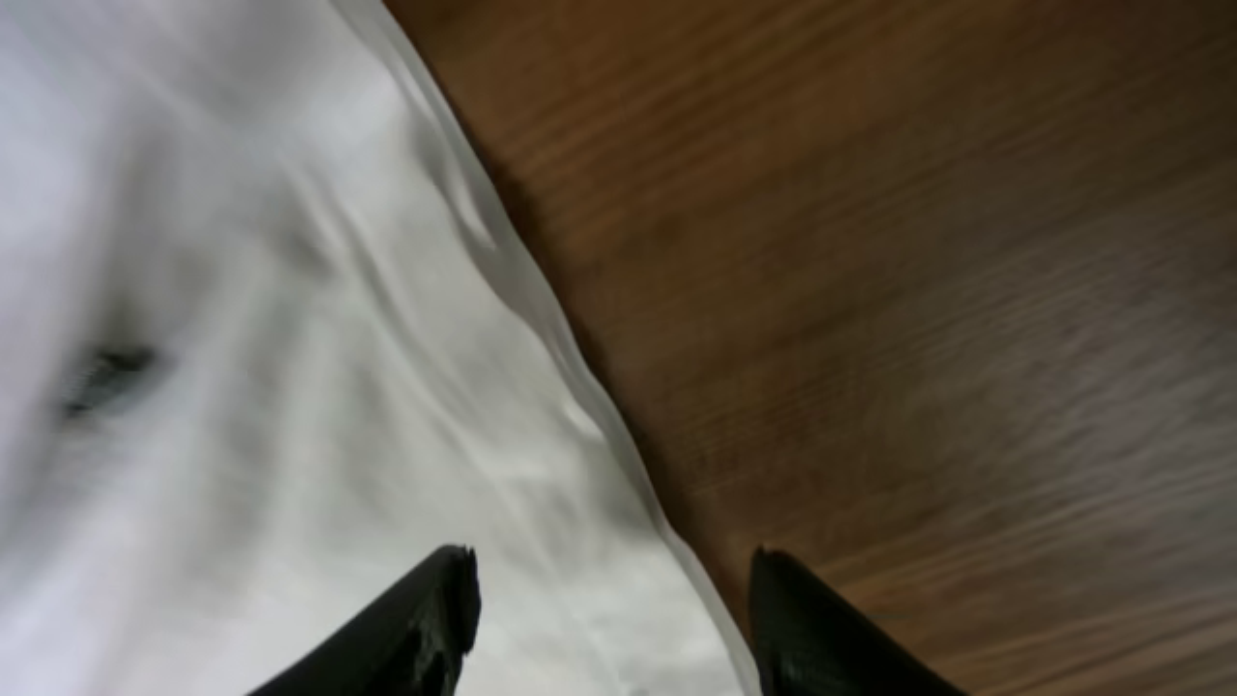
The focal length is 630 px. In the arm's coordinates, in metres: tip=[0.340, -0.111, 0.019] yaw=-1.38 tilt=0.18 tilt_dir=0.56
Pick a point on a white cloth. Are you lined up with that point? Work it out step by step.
White cloth: at (256, 225)
Spot straight below the gripper: (623, 479)
Offset right in the picture ≈ -0.071 m
Offset up in the picture ≈ 0.049 m
Picture right, in the arm's axes = (cos(yaw), sin(yaw)) = (cos(-1.38), sin(-1.38)) = (0.190, -0.982)
Picture up, in the arm's axes = (-sin(yaw), cos(yaw)) = (0.982, 0.190)
Move = offset right * picture right + offset up * picture up = -0.071 * (0.190, -0.982) + 0.049 * (0.982, 0.190) = (0.035, 0.079) m
New position = tip + move = (0.340, -0.111) + (0.035, 0.079) = (0.375, -0.032) m
Length of the move = sqrt(0.035^2 + 0.079^2) = 0.086 m
Lined up (within 0.02 m)? 0.086 >= 0.02, so no
